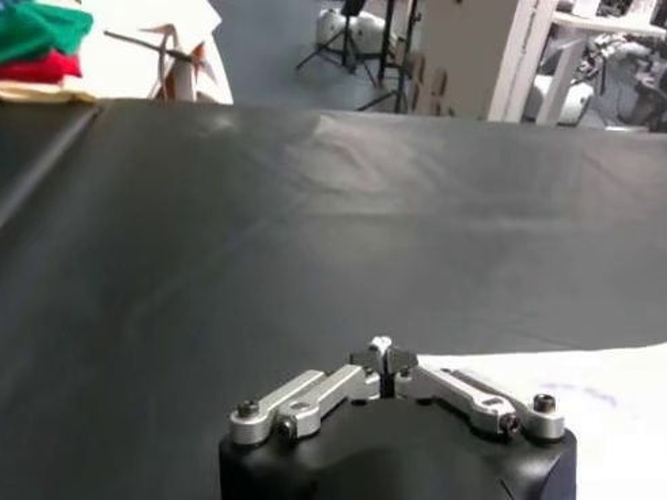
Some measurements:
point 602,314 vs the shirt at 650,406 nearer camera: shirt at 650,406
viewer distance to point 372,74 (cm): 320
camera-to-point 93,425 distance (cm): 20
farther of point 480,37 and point 0,424: point 480,37
point 78,158 z-depth (cm): 37
point 371,309 camera range (cm): 27
